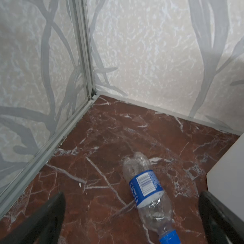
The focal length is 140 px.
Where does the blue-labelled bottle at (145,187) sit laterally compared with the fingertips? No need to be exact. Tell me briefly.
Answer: Close to 0.03m right.
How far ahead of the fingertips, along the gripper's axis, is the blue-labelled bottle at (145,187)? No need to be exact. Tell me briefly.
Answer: Something like 0.11m.
